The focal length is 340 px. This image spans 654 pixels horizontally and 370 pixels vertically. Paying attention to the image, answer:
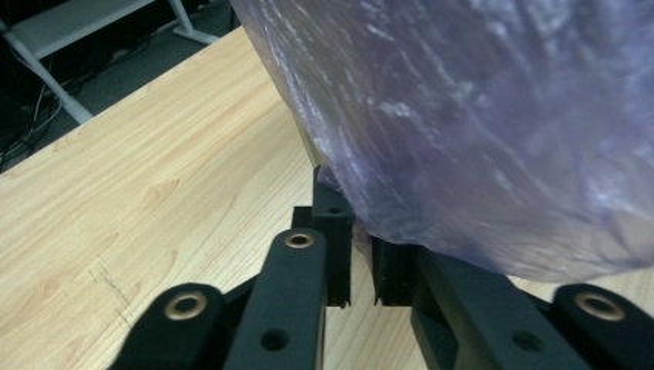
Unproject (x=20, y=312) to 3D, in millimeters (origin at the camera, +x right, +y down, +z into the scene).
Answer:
(-225, 93, 245)

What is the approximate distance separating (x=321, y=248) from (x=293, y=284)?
1.2 centimetres

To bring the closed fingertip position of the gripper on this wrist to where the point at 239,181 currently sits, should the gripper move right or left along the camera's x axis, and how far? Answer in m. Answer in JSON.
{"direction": "left", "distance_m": 0.087}

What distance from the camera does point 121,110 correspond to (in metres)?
0.398

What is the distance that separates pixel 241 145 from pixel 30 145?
5.469 feet

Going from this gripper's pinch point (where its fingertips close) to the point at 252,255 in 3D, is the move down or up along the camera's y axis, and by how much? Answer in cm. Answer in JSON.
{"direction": "down", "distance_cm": 4.4}

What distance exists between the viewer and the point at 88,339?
224 millimetres

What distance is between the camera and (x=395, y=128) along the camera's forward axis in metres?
0.067

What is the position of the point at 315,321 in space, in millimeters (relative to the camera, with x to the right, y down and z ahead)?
(-2, 22, 53)

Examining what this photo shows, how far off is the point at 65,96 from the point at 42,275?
1.699 metres

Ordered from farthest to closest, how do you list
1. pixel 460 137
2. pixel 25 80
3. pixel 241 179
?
pixel 25 80, pixel 241 179, pixel 460 137

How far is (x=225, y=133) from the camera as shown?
344 millimetres

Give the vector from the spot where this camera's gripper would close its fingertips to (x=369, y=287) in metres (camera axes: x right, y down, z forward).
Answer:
(0.018, 0.060, 0.107)

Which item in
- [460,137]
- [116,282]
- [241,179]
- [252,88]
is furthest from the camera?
[252,88]

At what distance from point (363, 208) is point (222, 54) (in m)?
0.440

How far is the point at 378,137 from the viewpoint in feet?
0.231

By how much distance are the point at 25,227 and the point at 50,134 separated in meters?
1.561

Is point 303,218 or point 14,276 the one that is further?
point 14,276

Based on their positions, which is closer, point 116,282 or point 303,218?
point 303,218

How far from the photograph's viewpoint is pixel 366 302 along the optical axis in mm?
215

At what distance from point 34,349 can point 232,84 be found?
1.000 ft

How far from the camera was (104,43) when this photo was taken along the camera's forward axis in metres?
1.784

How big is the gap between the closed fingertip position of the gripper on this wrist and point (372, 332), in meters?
0.124

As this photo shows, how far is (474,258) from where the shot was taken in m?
0.069

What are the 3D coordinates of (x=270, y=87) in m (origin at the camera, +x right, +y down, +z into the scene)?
(-0.065, -0.114, 0.387)

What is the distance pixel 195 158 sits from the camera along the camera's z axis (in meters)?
0.326

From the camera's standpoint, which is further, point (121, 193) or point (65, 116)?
point (65, 116)
